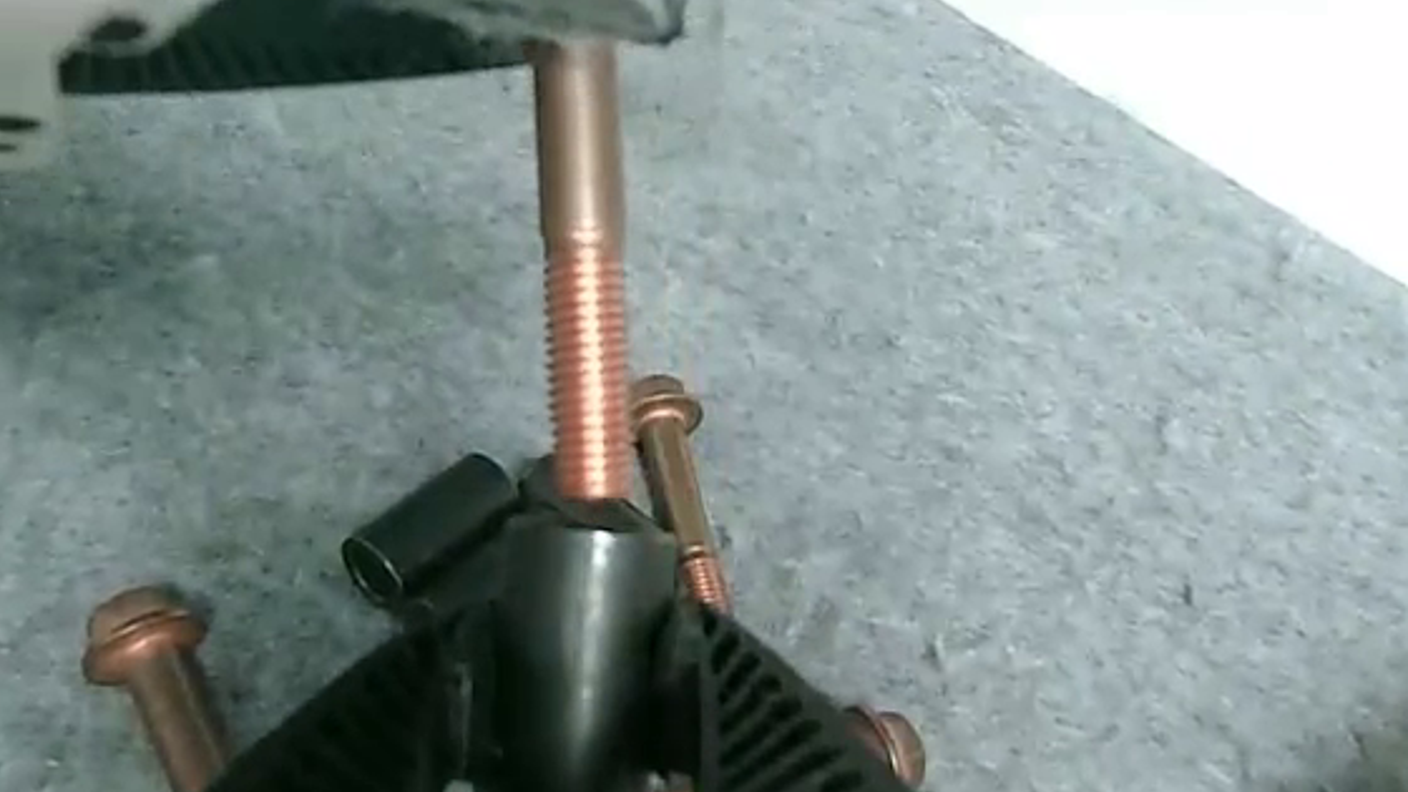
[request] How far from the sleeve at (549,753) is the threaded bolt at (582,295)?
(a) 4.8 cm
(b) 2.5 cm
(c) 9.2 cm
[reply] a
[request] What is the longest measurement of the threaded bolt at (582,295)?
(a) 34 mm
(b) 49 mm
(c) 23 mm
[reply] b
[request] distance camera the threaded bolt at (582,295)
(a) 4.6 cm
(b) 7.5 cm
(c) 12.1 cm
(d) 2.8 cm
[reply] c
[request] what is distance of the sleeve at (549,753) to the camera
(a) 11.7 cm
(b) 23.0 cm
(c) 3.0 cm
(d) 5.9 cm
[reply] a
